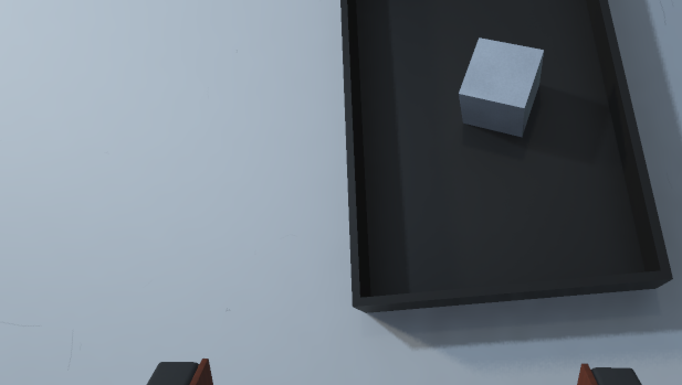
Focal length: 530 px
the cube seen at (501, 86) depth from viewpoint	23.2 cm.
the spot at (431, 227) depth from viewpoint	25.1 cm.
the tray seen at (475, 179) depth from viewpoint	25.2 cm.
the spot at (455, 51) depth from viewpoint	27.8 cm.
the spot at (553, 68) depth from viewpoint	25.9 cm.
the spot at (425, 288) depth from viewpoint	24.2 cm.
